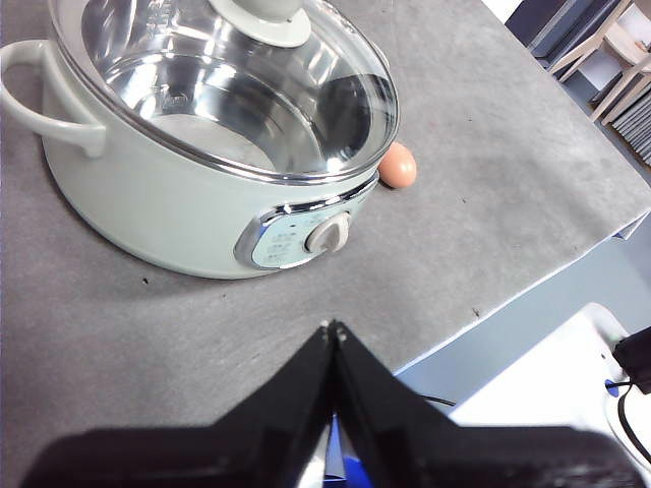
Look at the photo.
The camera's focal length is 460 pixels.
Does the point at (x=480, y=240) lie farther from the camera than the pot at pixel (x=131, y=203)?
yes
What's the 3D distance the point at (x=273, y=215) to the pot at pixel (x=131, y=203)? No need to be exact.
9 centimeters
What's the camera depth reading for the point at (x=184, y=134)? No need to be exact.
41 centimeters
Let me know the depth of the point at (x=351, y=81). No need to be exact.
39 centimeters
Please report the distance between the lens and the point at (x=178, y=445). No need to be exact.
5 centimeters
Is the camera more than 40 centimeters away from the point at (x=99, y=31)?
no
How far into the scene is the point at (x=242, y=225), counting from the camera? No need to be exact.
30 centimeters
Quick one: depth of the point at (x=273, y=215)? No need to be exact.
30 centimeters
